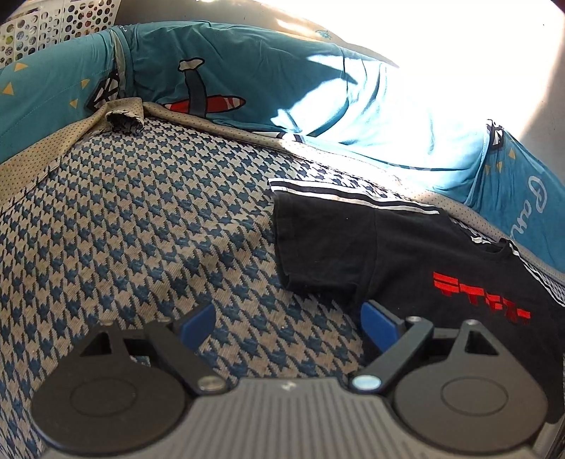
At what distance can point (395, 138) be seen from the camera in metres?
0.37

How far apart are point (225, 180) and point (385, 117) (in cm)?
26.0

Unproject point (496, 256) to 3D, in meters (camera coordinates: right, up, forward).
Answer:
(0.334, -0.021, 0.327)

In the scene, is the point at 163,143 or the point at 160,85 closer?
the point at 163,143

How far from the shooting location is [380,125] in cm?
36.4

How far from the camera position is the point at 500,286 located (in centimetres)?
28.8

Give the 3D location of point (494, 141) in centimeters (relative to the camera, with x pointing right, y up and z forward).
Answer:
(35.3, 17.7, 32.4)

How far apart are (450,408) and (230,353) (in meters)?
0.17

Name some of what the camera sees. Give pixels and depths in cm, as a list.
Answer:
- houndstooth cover (140, 240): 22.3 cm

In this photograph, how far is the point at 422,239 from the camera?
30.9cm

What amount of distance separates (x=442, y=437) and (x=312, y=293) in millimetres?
199

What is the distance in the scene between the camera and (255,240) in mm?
254

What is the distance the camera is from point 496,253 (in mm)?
330

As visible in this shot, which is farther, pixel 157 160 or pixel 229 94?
pixel 229 94

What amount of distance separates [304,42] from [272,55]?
5.7 centimetres

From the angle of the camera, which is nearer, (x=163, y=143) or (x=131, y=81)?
(x=163, y=143)

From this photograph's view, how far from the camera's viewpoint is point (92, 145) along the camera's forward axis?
0.923ft

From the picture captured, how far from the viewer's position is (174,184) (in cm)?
27.7
